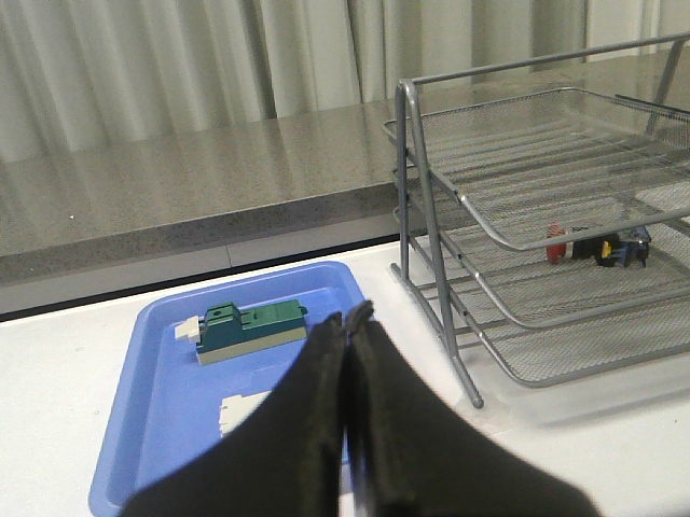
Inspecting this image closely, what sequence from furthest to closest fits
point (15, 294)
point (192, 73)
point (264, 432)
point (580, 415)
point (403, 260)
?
point (192, 73), point (15, 294), point (403, 260), point (580, 415), point (264, 432)

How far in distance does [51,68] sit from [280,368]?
954mm

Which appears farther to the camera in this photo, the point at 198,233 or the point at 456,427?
the point at 198,233

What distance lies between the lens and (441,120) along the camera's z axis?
0.680 metres

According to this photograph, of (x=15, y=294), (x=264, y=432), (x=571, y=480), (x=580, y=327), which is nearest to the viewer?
(x=264, y=432)

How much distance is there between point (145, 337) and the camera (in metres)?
0.596

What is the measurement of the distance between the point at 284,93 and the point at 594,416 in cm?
101.6

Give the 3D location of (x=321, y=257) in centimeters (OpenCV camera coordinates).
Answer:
(-3.5, 3.4, 77.4)

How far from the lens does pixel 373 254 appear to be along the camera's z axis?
76.1cm

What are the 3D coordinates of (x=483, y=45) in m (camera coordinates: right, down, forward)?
(0.344, -0.472, 1.329)

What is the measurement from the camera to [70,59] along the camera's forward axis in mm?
1160

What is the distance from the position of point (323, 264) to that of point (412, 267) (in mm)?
115

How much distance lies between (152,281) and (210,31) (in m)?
0.686

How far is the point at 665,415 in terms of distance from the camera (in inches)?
16.80

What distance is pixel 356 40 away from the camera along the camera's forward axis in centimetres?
124.7

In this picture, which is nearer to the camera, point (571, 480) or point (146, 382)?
point (571, 480)

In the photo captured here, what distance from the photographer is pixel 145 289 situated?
757 mm

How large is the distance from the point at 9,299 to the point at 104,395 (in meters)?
0.280

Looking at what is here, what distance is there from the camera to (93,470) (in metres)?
0.463

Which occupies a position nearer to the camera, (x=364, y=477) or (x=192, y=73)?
(x=364, y=477)

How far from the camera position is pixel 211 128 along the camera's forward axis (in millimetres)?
1263

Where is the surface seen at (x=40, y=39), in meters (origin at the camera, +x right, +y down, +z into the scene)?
(-0.637, -0.408, 1.112)

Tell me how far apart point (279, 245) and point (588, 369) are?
18.02 inches
